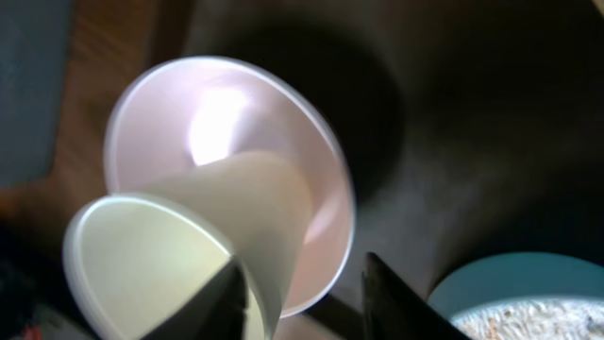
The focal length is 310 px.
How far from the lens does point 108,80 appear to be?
0.193 m

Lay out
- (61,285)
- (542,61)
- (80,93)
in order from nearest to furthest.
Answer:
(542,61), (80,93), (61,285)

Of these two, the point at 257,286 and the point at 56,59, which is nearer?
the point at 257,286

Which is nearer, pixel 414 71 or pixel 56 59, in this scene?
pixel 414 71

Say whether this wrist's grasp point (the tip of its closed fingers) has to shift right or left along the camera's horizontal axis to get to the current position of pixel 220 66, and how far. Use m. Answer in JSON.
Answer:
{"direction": "left", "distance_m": 0.031}

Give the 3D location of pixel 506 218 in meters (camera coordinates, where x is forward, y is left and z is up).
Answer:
(0.140, -0.095, -0.023)

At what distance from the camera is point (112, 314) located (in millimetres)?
114

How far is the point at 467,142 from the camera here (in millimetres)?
136

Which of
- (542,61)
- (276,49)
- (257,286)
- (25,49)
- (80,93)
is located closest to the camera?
(257,286)

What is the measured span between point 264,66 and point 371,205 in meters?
0.090

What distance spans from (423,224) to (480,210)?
0.027 meters

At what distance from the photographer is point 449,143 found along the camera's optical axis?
138 millimetres

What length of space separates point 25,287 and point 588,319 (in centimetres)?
38.1

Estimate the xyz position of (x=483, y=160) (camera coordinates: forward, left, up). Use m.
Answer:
(0.136, -0.082, 0.004)

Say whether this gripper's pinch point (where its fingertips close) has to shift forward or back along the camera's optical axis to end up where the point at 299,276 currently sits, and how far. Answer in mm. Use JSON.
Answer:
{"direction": "forward", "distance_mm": 54}

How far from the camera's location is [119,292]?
0.114 m

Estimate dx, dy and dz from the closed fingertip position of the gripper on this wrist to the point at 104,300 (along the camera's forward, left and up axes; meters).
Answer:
(0.018, 0.073, -0.014)

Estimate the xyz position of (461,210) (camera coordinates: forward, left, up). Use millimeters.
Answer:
(145, -77, -20)

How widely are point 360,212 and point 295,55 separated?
3.41 inches

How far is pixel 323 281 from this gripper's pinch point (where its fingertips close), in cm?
3.9

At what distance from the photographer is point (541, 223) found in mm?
136

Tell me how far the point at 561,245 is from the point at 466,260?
0.039 metres

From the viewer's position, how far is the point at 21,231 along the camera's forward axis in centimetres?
27.9

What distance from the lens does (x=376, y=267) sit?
0.082m

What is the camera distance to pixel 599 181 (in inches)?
4.89

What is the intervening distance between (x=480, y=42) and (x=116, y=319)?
0.179 meters

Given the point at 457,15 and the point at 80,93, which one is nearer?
the point at 457,15
